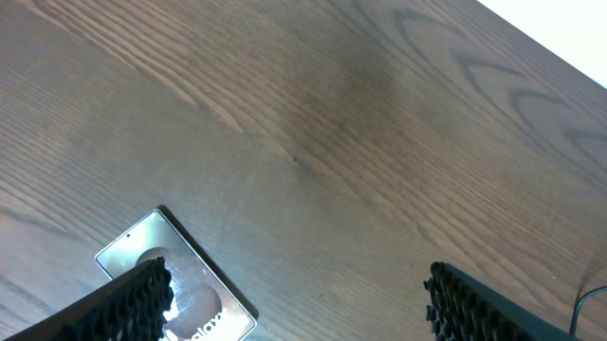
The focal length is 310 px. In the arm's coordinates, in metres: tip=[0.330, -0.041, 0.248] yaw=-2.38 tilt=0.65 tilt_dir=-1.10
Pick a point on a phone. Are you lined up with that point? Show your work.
Phone: pixel (207, 315)
Going straight down, the gripper lands at: (255, 236)
Error right in the image ≈ -0.047 m
Error up in the image ≈ -0.081 m
Image right, in the arm's axes = (cos(yaw), sin(yaw)) = (cos(-2.38), sin(-2.38)) = (-0.724, -0.690)
Image up, in the arm's axes = (-sin(yaw), cos(yaw)) = (0.690, -0.724)
Move = error right × image right + error up × image up = -0.047 × (-0.724, -0.690) + (-0.081) × (0.690, -0.724) = (-0.022, 0.091) m
Target = tip + move = (0.330, -0.041) + (-0.022, 0.091) = (0.308, 0.050) m
Length of the move = √((-0.022)² + 0.091²) = 0.094 m
Lined up (within 0.02 m)? 0.094 ≥ 0.02, so no
